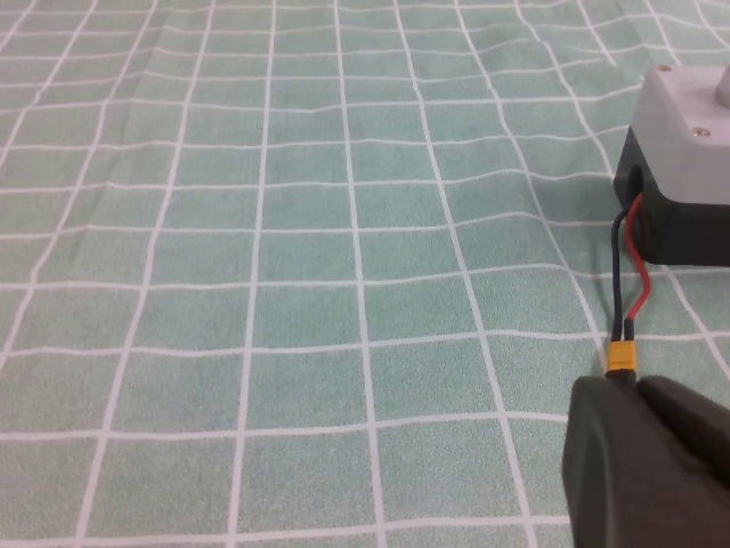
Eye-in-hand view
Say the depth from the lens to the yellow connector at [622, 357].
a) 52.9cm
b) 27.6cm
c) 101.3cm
b
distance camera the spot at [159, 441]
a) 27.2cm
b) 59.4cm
a
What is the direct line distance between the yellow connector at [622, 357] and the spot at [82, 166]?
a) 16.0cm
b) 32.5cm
b
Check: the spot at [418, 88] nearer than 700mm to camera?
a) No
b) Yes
b
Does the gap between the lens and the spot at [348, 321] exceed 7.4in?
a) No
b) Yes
b
